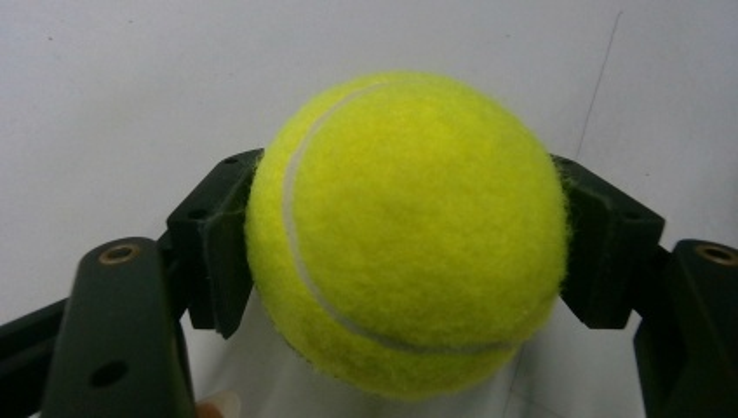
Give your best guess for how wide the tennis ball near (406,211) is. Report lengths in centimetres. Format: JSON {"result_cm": 5.2}
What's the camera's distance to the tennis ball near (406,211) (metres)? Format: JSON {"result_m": 0.050}
